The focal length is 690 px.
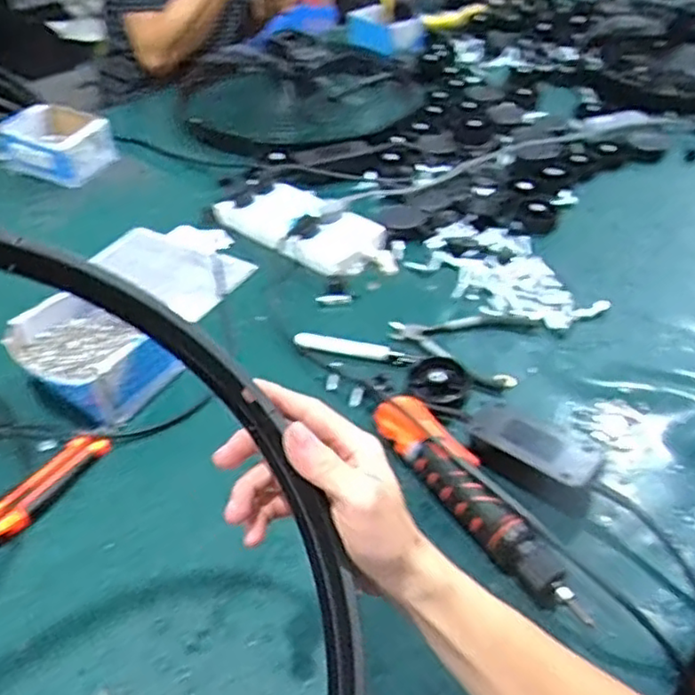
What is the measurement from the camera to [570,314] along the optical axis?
2.639 feet

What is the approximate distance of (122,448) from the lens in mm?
684

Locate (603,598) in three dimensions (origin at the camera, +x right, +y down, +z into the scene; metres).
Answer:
(0.192, 0.189, 0.522)

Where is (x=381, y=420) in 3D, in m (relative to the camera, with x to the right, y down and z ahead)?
(0.032, 0.069, 0.656)

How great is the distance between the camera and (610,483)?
60.9cm

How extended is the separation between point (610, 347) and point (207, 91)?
0.912 meters

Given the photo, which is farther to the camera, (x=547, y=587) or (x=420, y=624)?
(x=547, y=587)

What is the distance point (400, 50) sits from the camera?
1.450m

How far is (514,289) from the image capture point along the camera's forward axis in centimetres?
84.9

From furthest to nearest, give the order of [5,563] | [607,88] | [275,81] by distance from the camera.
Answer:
[607,88] > [275,81] > [5,563]

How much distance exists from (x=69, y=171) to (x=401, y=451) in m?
0.744

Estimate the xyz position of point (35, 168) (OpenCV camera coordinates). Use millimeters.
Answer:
(-484, -278, 1078)

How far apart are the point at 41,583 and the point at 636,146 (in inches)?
42.56

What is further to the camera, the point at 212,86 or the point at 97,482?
the point at 212,86

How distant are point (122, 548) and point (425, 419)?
0.956ft

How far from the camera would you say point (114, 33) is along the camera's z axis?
1544 millimetres

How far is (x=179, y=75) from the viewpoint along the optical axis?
4.565 ft

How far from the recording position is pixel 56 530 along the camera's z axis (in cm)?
61.8

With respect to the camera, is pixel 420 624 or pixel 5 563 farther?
pixel 5 563

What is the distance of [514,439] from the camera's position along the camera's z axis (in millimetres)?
626

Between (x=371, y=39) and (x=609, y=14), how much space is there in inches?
21.19

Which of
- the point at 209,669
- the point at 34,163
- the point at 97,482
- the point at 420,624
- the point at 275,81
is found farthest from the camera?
the point at 275,81

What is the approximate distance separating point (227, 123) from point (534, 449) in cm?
92.8
